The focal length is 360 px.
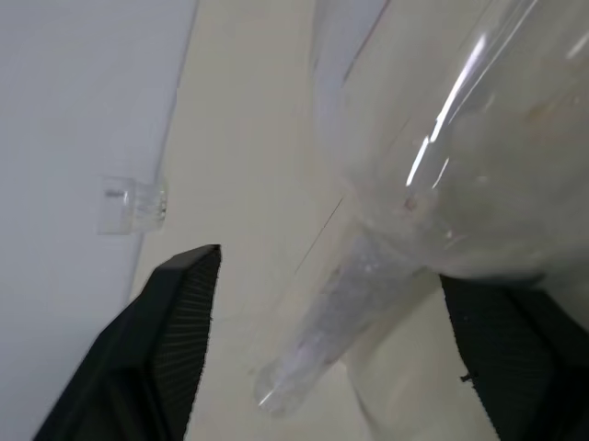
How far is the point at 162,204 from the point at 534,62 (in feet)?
1.563

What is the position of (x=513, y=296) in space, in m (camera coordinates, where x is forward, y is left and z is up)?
(0.070, -0.044, -0.015)

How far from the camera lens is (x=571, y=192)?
0.348ft

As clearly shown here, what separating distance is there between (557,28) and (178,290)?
141 millimetres

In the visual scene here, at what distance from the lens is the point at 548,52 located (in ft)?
0.386

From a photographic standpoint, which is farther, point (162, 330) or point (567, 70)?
point (567, 70)

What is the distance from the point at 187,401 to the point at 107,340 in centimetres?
2.2

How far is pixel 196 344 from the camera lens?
78 mm

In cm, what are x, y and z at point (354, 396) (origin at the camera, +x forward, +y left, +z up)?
(15.0, -2.8, -7.3)

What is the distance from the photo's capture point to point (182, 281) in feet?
0.240

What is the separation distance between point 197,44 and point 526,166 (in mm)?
443

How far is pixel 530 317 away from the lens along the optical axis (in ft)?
0.213

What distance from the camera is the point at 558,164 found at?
0.364ft

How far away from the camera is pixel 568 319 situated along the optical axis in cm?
6.4

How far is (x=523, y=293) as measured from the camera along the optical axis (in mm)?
70

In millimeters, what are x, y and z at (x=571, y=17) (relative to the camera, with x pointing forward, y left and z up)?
(115, -91, 65)

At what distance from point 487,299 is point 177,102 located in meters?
0.514

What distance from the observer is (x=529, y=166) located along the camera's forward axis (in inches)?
4.51
